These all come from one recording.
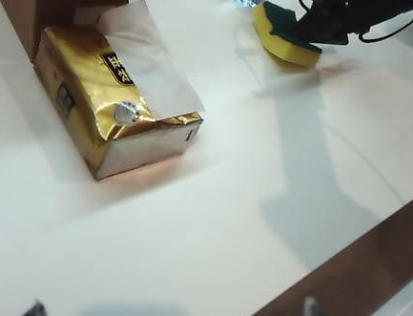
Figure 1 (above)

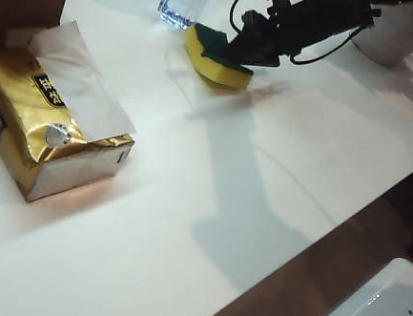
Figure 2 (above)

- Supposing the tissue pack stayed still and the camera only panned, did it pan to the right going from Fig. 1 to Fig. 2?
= yes
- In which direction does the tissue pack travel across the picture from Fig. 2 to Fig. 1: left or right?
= right
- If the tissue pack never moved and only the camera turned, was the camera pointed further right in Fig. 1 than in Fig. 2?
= no
